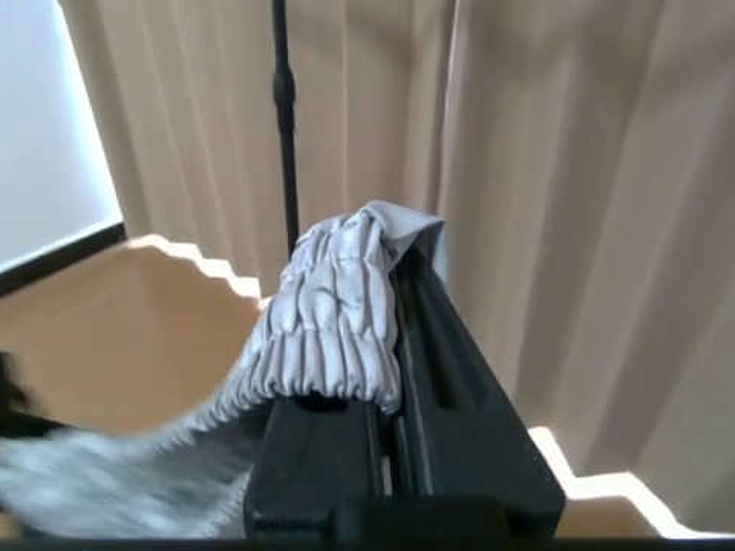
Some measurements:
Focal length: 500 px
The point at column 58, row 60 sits 159 cm from the camera.
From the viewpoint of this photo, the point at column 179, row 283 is 161 cm away.
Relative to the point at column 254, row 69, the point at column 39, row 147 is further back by 69 cm.
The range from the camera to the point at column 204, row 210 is 136 cm.
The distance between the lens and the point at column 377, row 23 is 78 cm.
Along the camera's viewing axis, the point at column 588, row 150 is 73 cm out.
